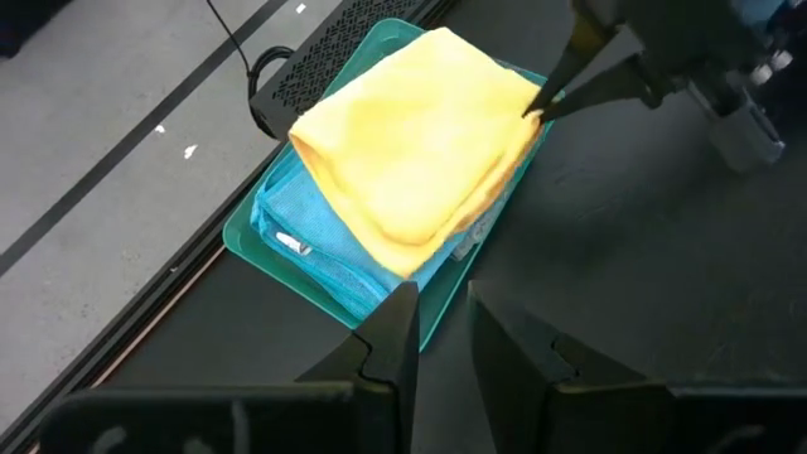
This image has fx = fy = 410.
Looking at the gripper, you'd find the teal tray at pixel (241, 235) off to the left in this shot.
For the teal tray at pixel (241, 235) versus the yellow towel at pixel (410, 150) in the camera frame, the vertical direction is down.
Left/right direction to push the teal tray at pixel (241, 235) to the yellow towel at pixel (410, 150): right.
